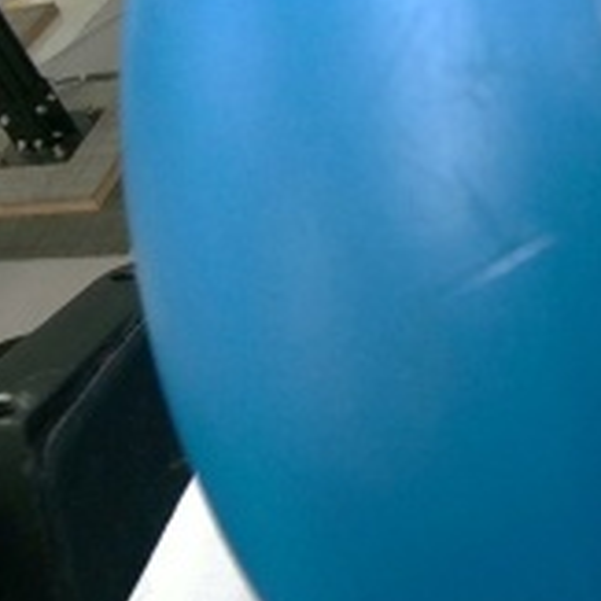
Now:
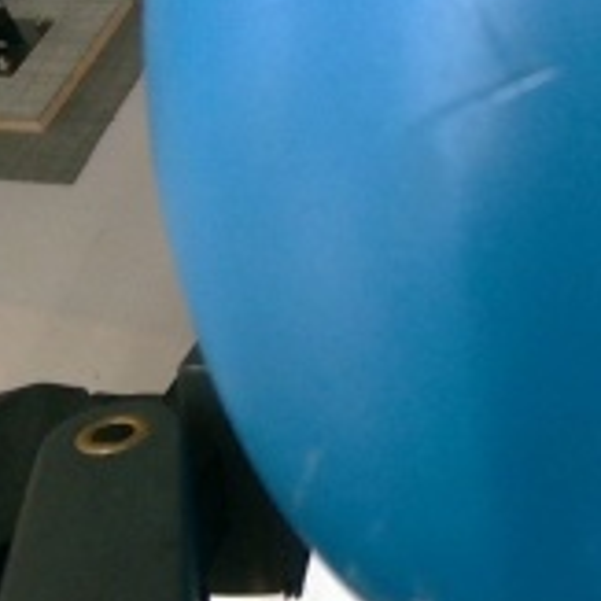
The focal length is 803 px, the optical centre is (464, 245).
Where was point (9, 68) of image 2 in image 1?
[65, 155]
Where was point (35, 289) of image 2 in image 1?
hidden
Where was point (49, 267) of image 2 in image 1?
hidden
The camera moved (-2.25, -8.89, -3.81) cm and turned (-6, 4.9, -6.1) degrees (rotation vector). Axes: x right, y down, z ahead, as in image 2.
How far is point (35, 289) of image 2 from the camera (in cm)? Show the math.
In image 1: hidden, so can't triangulate
Depth: about 120.8 cm
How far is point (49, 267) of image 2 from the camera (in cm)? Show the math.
In image 1: hidden, so can't triangulate
Depth: about 123.4 cm
